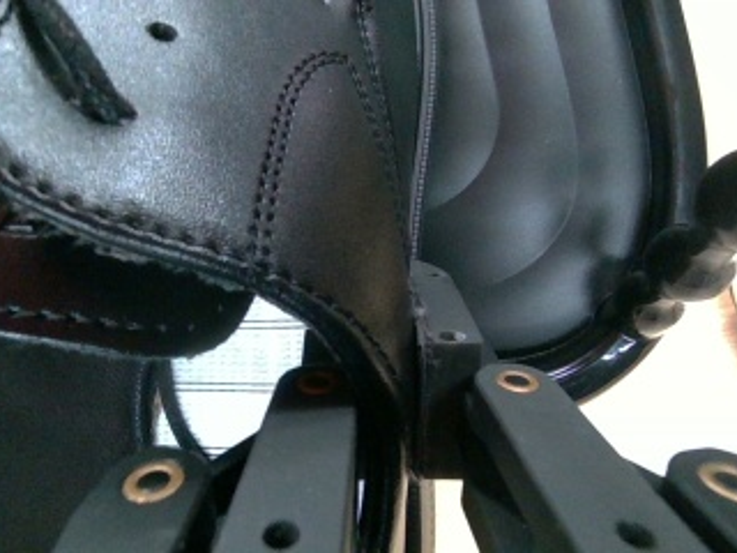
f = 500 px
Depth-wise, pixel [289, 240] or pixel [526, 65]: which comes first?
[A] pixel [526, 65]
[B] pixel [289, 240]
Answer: B
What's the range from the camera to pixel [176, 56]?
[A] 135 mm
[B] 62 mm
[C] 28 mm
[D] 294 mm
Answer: B
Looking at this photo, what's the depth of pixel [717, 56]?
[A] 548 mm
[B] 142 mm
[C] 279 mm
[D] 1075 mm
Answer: C
